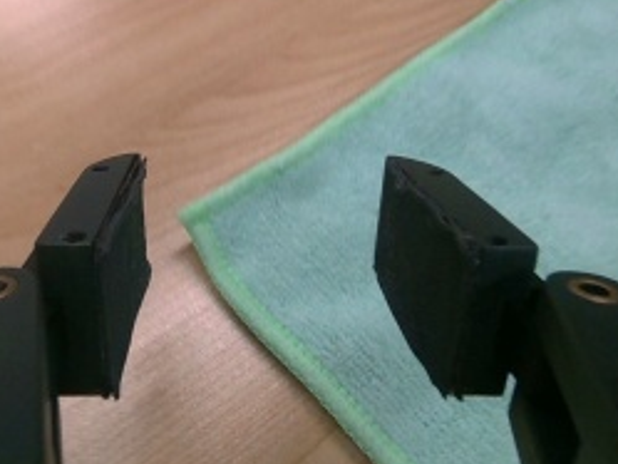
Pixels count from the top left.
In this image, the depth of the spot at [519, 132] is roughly 20.1 centimeters.
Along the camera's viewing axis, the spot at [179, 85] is 18.4 centimeters out.
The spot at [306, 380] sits 14.6 centimeters from the camera.
